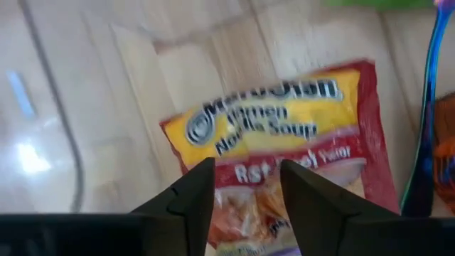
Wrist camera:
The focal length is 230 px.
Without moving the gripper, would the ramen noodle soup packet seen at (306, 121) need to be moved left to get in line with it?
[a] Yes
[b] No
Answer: a
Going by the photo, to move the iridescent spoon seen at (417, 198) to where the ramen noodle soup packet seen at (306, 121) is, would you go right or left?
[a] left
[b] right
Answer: a
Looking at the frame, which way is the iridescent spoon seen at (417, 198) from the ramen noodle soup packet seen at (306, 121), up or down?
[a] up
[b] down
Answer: b
